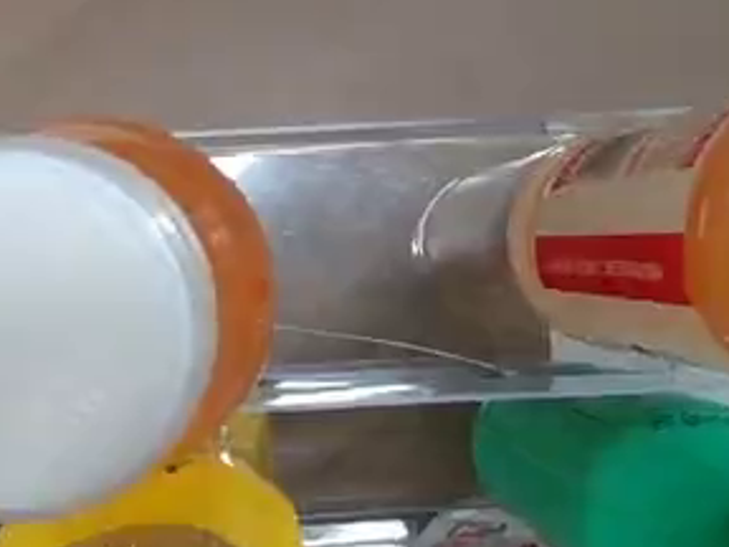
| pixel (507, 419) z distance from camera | 36.6 cm |
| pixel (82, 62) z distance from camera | 46.0 cm |
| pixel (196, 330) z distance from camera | 9.5 cm |
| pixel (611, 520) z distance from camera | 28.3 cm |
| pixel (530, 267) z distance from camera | 28.7 cm |
